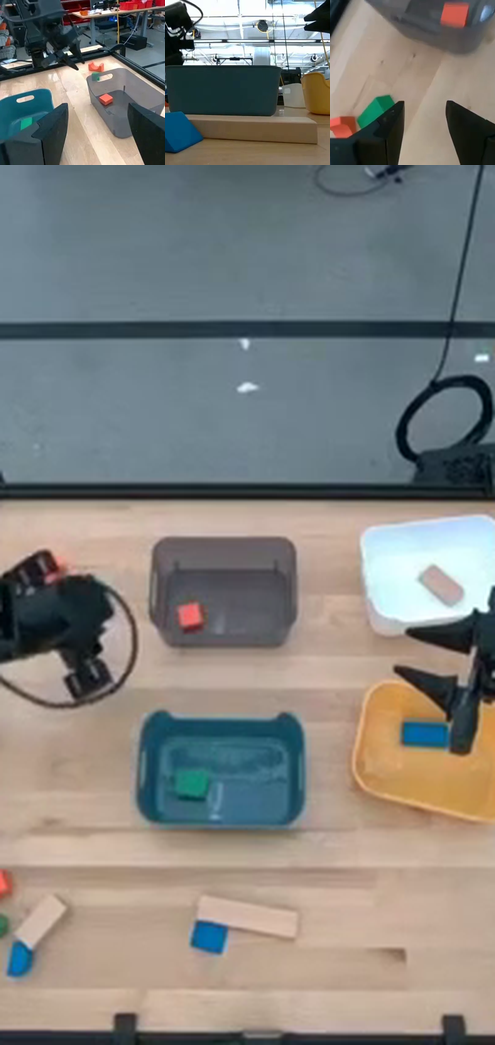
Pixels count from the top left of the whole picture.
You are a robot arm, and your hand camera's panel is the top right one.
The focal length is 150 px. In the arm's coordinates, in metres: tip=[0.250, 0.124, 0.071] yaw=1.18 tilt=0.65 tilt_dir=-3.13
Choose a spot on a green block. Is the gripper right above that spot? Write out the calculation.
Green block: at (375, 110)
Going straight down, the gripper lands at: (439, 113)
Offset right in the image ≈ -0.078 m
Offset up in the image ≈ 0.005 m
Image right, in the arm's axes = (cos(yaw), sin(yaw)) = (cos(1.18), sin(1.18)) = (0.381, 0.925)
Image up, in the arm's axes = (-sin(yaw), cos(yaw)) = (-0.925, 0.381)
Move = offset right × image right + offset up × image up = -0.078 × (0.381, 0.925) + 0.005 × (-0.925, 0.381) = (-0.034, -0.070) m
Target = tip + move = (0.250, 0.124) + (-0.034, -0.070) = (0.216, 0.054) m
Distance to move = √((-0.034)² + (-0.070)²) = 0.078 m
Lined up (within 0.02 m)? 0.078 ≥ 0.02, so no
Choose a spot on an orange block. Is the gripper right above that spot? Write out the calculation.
Orange block: at (340, 124)
Going straight down, the gripper lands at: (439, 113)
Offset right in the image ≈ -0.124 m
Offset up in the image ≈ -0.013 m
Image right, in the arm's axes = (cos(yaw), sin(yaw)) = (cos(1.18), sin(1.18)) = (0.381, 0.925)
Image up, in the arm's axes = (-sin(yaw), cos(yaw)) = (-0.925, 0.381)
Move = offset right × image right + offset up × image up = -0.124 × (0.381, 0.925) + (-0.013) × (-0.925, 0.381) = (-0.035, -0.120) m
Target = tip + move = (0.250, 0.124) + (-0.035, -0.120) = (0.215, 0.004) m
Distance to move = √((-0.035)² + (-0.120)²) = 0.125 m
Lined up (within 0.02 m)? 0.125 ≥ 0.02, so no
